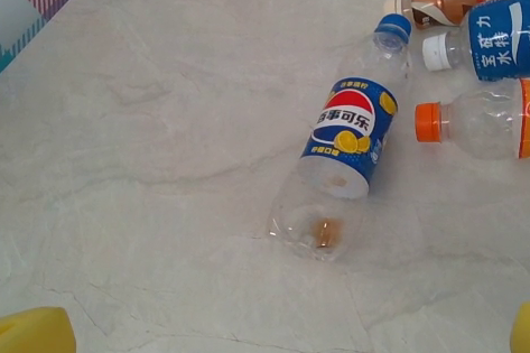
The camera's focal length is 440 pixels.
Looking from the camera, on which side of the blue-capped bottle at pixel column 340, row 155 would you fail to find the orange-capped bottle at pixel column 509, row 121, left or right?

left

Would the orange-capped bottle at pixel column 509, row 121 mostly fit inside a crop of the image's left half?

no

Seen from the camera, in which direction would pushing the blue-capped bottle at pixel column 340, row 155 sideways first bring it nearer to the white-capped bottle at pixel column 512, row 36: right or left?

right

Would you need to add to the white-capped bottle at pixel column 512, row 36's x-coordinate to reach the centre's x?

no

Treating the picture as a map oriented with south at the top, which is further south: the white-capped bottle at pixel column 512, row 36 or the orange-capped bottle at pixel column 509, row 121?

the white-capped bottle

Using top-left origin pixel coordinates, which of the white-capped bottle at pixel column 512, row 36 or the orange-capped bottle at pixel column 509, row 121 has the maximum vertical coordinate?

the orange-capped bottle

